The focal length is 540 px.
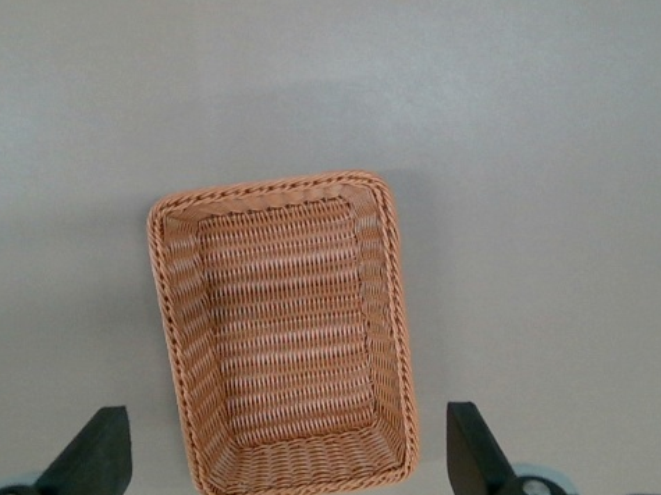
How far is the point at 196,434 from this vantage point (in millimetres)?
555

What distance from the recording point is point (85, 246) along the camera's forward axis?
584mm

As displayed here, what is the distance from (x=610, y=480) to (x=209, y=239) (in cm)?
54.7

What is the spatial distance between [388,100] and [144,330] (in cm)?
36.8

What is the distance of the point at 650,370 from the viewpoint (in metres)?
0.63

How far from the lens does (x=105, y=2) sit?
21.12 inches

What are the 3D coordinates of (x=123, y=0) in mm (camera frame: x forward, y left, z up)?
(536, 214, 255)

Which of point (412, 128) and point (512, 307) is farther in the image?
point (512, 307)

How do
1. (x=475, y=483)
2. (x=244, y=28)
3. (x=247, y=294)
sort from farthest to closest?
(x=247, y=294), (x=244, y=28), (x=475, y=483)

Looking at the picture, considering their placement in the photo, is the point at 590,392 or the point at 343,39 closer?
the point at 343,39

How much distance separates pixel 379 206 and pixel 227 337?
224 millimetres

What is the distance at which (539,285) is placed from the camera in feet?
1.99

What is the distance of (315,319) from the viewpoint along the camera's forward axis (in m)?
0.60

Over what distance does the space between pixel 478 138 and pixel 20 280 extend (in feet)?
1.72

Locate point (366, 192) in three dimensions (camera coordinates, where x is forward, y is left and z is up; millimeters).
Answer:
(545, -36, 56)

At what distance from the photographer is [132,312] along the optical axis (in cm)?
59.9

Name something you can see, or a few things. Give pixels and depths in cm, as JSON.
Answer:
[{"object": "basket", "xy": [283, 452], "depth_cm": 60.9}]

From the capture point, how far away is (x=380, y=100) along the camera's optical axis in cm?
56.2
